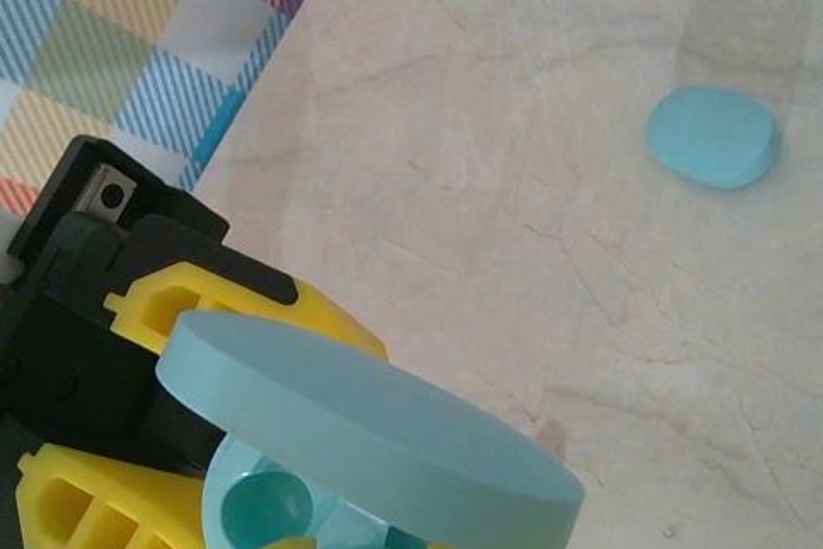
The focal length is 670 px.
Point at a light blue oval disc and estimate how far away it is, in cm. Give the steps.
Pixel: (714, 135)
Endpoints: (650, 120), (777, 152)
Apparent size = √((777 - 650)² + (152 - 120)²) = 131 px
Actual size ≈ 5.9 cm
Distance from the camera = focal length × actual size / apparent size = 670 × 5.9 / 131 = 30.2 cm
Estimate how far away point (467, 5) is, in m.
0.466
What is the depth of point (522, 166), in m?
0.410
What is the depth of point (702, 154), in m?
0.313
